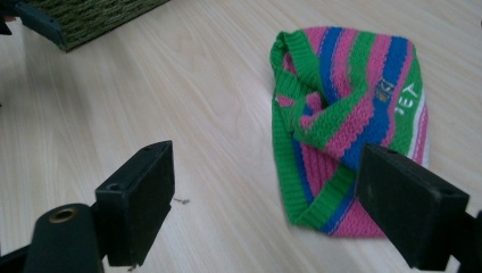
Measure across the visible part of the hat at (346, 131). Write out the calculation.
Real span: about 12.2 cm
Opposite edges: (272, 134), (426, 129)
Span in the image = sqrt((426 - 272)^2 + (134 - 129)^2) = 154 px
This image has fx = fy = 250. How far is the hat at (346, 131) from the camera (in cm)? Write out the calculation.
Depth = focal length * real span / span in the image = 250 * 12.2 / 154 = 19.8 cm
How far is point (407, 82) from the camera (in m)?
0.206
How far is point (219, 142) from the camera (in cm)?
23.4
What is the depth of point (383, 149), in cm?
8.6
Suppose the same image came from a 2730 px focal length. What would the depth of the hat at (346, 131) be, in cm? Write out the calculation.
Depth = focal length * real span / span in the image = 2730 * 12.2 / 154 = 216.3 cm
